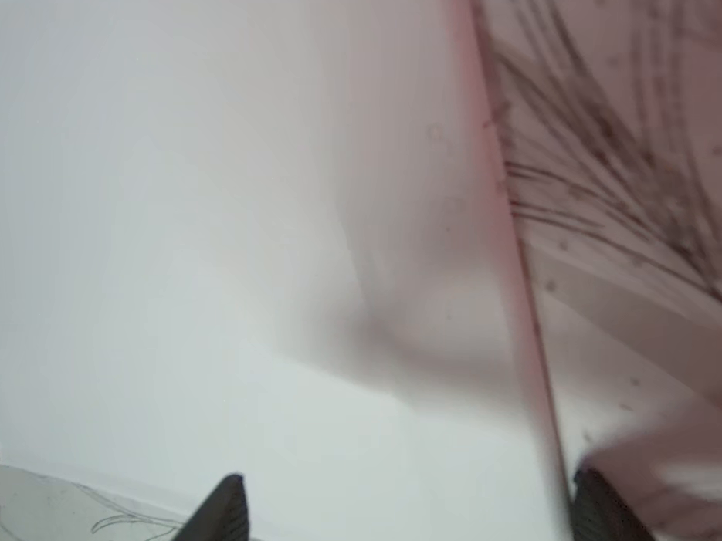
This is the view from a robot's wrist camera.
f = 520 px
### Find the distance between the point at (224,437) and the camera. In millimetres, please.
148 mm

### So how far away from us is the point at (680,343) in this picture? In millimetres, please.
75 mm

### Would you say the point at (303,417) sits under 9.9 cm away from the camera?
No

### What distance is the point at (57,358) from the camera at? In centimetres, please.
17.5 cm

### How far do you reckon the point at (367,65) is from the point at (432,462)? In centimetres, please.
7.7 cm

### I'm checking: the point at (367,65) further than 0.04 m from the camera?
Yes

